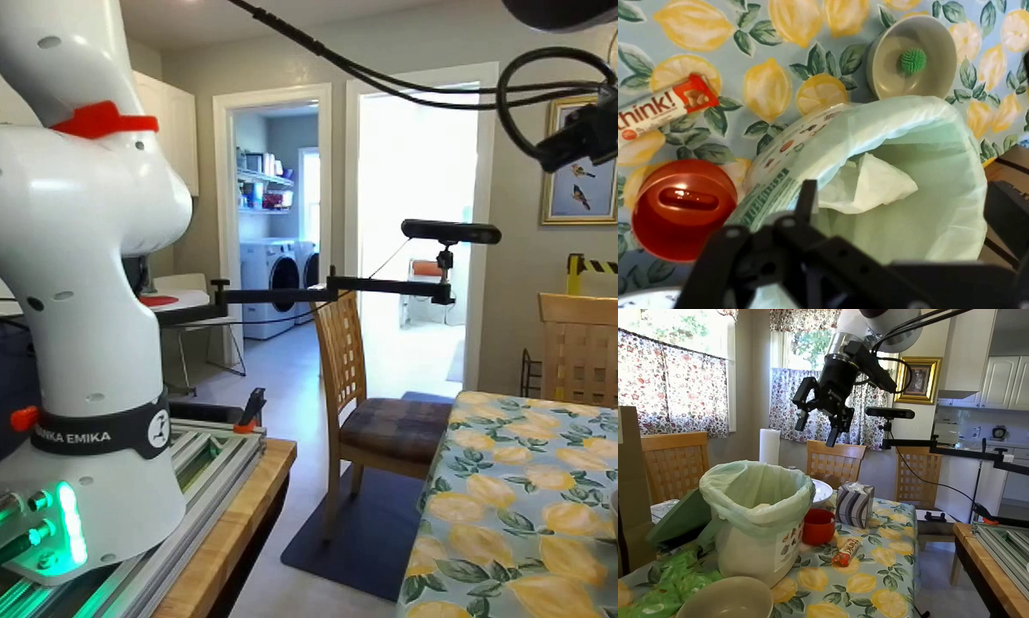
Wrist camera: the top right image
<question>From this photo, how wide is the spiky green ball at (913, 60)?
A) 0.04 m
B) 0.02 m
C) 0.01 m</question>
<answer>A)</answer>
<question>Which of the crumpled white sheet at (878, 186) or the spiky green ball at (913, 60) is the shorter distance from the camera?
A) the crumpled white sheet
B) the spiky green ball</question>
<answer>A)</answer>
